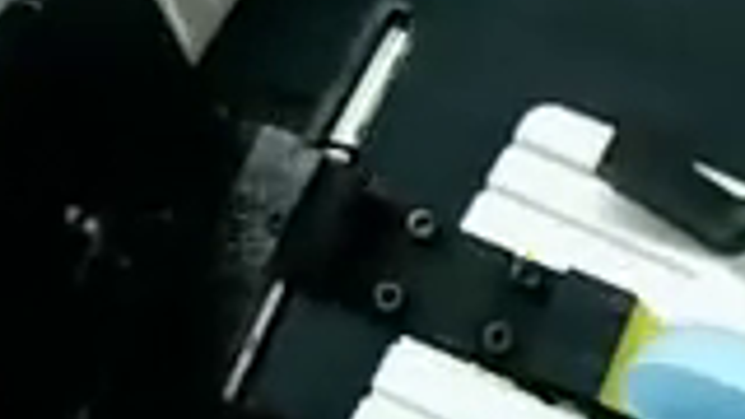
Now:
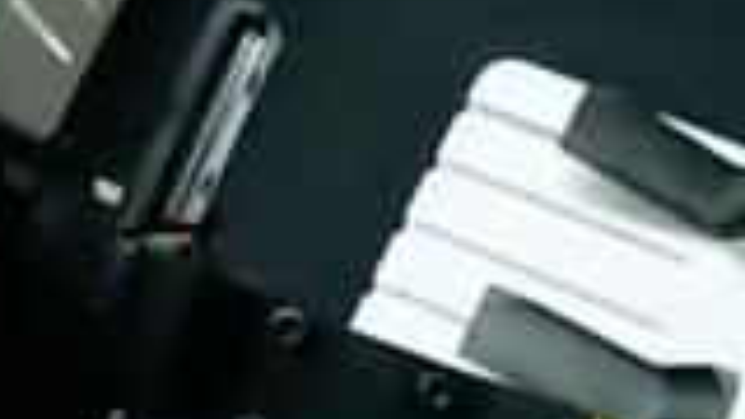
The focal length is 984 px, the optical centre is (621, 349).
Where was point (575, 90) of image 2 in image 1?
[604, 132]
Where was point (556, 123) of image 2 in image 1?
[588, 158]
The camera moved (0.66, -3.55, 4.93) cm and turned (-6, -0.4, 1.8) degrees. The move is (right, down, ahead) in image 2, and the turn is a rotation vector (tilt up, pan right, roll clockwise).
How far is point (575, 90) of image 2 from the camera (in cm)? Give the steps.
Match in image 1: (604, 132)
Lens distortion: small
Without the rotation = (604, 132) rotated by (6, 0.4, -1.8) degrees = (602, 22)
Disparity in y = 22 - 90 = -68 px
Pixels from centre = 22 - 349 = -327 px
Depth = (focal length × move down - pixels from centre × move ahead) / disparity = (984 × (-3.55) - (-327) × 4.93) / (-68) = (-3493.2 - (-1612.11)) / (-68) = -1881.09 / (-68) = 27.7 cm
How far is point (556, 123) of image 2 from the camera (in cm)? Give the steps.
Match in image 1: (588, 158)
Lens distortion: small
Without the rotation = (588, 158) rotated by (6, 0.4, -1.8) degrees = (586, 50)
Disparity in y = 50 - 123 = -73 px
Pixels from centre = 50 - 349 = -299 px
Depth = (focal length × move down - pixels from centre × move ahead) / disparity = (984 × (-3.55) - (-299) × 4.93) / (-73) = (-3493.2 - (-1474.07)) / (-73) = -2019.13 / (-73) = 27.7 cm
